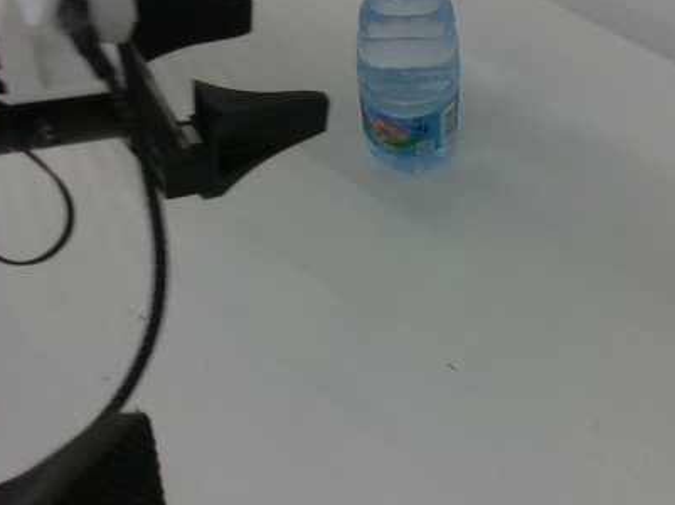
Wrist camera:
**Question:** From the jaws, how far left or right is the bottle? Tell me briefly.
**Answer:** Probably 0.008m to the left.

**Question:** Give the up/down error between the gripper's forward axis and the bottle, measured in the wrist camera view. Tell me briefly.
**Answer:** Around 0.045m up, I think.

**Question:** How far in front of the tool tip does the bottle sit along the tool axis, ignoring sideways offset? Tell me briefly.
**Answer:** The bottle is 0.368m ahead.

